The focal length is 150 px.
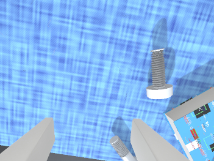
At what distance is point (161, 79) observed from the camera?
0.19 meters

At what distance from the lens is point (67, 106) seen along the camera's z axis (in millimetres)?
206

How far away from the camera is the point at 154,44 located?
20.6 centimetres

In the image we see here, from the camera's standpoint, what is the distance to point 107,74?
20.6 centimetres

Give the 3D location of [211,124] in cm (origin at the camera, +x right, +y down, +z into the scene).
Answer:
(12.8, 5.6, 19.4)

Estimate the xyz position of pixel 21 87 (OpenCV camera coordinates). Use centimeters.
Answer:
(-11.7, 1.1, 19.7)

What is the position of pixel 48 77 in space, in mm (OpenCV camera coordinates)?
(-79, -3, 199)

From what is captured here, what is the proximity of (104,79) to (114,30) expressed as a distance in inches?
2.36

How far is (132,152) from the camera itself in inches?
8.84

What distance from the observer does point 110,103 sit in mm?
211

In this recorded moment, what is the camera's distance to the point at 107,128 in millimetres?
216

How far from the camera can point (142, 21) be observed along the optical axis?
0.660 feet

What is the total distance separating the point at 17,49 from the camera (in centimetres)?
19.1
